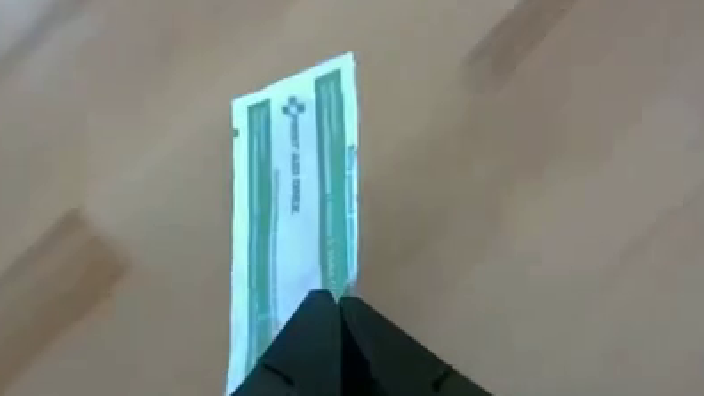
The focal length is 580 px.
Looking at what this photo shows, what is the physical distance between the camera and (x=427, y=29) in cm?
15.7

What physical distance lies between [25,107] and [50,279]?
4.8 cm

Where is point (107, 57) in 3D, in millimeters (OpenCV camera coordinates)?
(-66, -38, 150)

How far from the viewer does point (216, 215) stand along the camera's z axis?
0.455ft

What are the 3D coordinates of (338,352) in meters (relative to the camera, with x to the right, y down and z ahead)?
(-0.002, 0.022, 0.081)

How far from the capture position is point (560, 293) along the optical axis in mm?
137

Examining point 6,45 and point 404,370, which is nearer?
point 404,370

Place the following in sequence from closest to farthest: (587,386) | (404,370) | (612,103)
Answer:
(404,370), (587,386), (612,103)

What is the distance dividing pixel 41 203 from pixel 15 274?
0.74 inches

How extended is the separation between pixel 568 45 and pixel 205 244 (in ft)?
0.349

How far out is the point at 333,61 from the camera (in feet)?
0.500

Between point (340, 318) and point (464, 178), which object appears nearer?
point (340, 318)

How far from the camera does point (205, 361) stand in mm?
128

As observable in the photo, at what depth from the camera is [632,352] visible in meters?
0.134

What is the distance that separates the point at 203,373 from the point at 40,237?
54 mm

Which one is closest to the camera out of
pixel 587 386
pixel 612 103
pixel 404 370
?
pixel 404 370

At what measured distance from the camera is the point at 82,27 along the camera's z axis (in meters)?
0.153

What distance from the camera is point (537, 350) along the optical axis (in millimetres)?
133

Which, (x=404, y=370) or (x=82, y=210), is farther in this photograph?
(x=82, y=210)

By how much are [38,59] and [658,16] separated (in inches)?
6.52

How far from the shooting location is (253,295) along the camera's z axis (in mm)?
133

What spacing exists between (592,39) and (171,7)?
0.112m

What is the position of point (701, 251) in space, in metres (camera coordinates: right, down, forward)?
(0.081, 0.013, 0.142)
